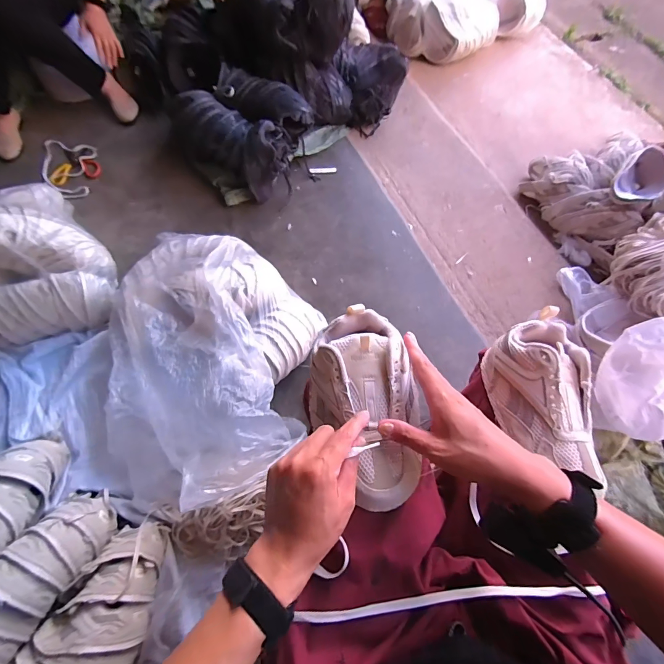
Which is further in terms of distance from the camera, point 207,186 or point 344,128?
point 344,128

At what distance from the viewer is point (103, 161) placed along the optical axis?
1.175m

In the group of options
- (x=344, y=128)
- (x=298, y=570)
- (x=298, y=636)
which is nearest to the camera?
(x=298, y=570)

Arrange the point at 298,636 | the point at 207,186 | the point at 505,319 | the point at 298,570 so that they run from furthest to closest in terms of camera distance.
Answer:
the point at 207,186
the point at 505,319
the point at 298,636
the point at 298,570

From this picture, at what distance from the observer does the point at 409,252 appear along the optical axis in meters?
1.047

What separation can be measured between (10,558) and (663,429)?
4.170 ft

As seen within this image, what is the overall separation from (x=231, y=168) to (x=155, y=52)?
56.7 cm

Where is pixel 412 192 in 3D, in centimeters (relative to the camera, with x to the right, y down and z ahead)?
(26.8, -46.6, 115.5)

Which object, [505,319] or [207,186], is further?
[207,186]

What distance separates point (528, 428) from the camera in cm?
40.9

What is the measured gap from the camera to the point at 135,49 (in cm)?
117.0

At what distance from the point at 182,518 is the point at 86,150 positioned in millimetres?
1201

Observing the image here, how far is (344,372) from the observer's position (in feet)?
1.233

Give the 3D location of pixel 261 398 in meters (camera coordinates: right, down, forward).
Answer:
(-0.143, 0.136, 0.709)

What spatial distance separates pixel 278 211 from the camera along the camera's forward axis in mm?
1103

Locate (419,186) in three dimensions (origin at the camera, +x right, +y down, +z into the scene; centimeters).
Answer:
(29.3, -49.0, 116.3)

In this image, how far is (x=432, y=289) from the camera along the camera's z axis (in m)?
0.989

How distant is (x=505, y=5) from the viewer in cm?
138.4

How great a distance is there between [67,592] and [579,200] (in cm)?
159.1

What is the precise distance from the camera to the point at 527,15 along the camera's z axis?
1.449 metres

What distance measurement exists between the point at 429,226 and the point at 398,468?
90.6 cm

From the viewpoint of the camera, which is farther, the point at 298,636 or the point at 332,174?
the point at 332,174

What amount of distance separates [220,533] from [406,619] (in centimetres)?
49.2
